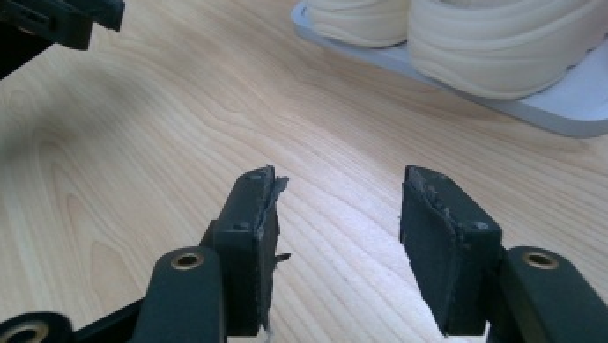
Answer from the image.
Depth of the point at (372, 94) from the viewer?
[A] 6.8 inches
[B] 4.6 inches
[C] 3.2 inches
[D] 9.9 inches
D
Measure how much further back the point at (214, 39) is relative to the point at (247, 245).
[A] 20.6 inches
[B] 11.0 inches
B
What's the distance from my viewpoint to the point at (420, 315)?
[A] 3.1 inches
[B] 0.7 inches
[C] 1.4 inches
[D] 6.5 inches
D
